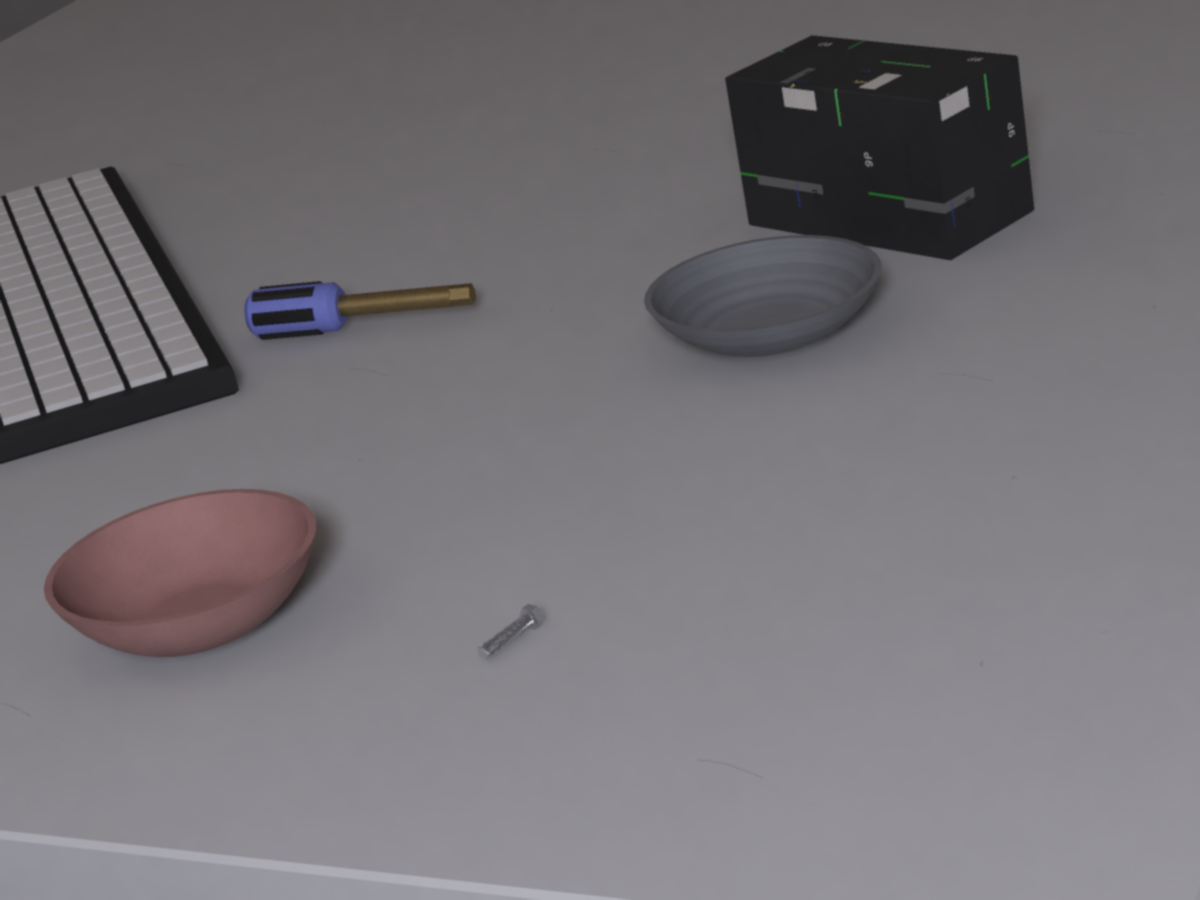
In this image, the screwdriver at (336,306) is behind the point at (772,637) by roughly 30.8 centimetres.
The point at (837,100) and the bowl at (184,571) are 36.8 centimetres apart.
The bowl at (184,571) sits 89.8 centimetres from the camera.
